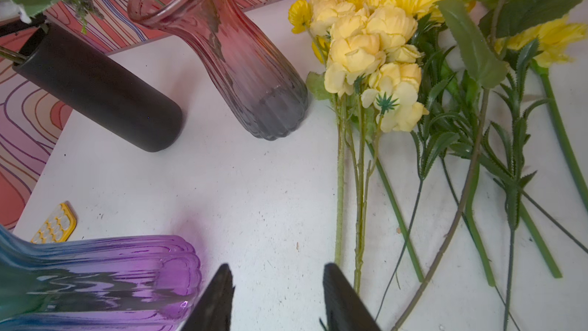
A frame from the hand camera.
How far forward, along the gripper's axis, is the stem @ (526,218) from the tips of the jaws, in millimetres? 99 millimetres
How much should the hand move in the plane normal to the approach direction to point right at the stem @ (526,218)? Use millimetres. right: 215 millimetres; down: 66 millimetres
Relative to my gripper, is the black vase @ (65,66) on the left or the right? left
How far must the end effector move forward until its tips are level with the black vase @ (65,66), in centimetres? 25.9 centimetres
